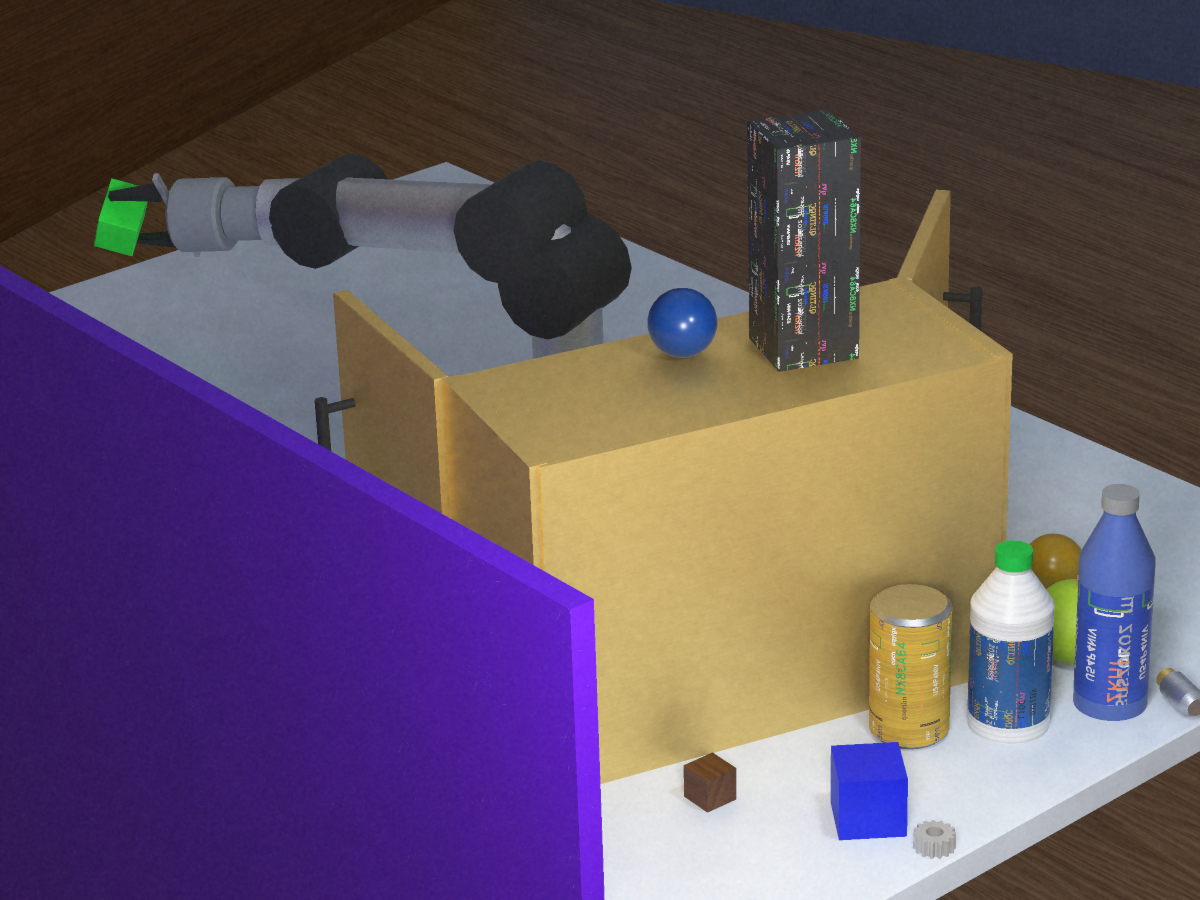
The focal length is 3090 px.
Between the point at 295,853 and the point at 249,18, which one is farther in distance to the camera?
the point at 249,18

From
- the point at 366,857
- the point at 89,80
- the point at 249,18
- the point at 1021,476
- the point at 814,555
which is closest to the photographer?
the point at 366,857

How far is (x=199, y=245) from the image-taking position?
3.15 metres

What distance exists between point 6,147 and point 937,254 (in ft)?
10.05

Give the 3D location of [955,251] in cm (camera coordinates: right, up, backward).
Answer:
(61.7, 34.5, -536.2)

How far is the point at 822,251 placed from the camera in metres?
2.44

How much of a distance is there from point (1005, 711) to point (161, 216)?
336.4cm

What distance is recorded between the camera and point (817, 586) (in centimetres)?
250.2

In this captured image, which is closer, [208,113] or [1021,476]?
[1021,476]

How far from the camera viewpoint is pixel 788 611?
2.50 meters

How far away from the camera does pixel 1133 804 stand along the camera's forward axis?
3.82 metres

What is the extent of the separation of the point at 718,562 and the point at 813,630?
121 millimetres

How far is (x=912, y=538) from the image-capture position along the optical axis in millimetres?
2523

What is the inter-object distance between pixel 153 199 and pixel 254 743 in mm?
910

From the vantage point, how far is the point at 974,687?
2.52 meters

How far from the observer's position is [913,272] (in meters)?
2.65

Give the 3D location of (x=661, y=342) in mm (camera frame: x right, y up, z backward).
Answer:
(49, 86, -2484)
